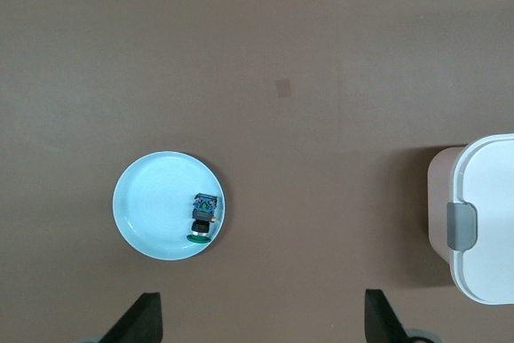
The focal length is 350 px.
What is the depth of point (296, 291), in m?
0.61
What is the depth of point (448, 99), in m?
0.59
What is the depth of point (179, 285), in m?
0.60
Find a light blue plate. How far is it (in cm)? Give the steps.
Pixel: (156, 189)
Edge pixels: (113, 205), (224, 205)
Size in pixels = 224 - 113 = 111 px
Real size ~ 18.4 cm
Depth = focal length * real size / size in pixels = 350 * 18.4 / 111 = 58.0 cm
